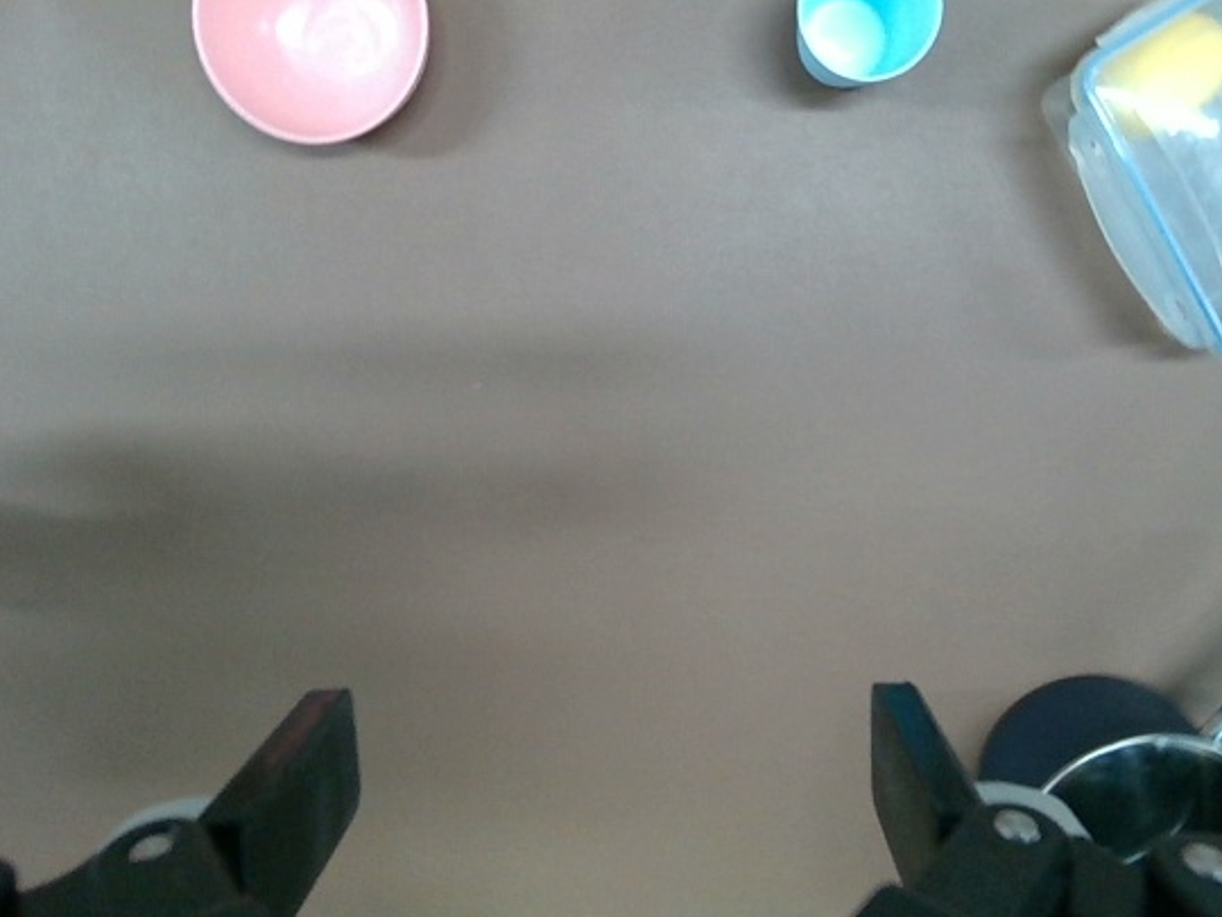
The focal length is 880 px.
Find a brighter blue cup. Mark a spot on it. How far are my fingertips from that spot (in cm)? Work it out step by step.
Where the fingertips would meet: at (617, 696), depth ≈ 16.4 cm
Brighter blue cup: at (867, 1), depth ≈ 52.6 cm
Forward = object depth - fingertip depth = 52.6 - 16.4 = 36.2 cm
Right of the fingertips ≈ 12.7 cm
Down from the fingertips ≈ -28.7 cm
Distance = √(forward² + right² + down²) = √(36.2² + 12.7² + (-28.7)²) = 47.9 cm
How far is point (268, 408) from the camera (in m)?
0.577
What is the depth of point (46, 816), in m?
0.630
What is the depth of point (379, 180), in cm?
55.2
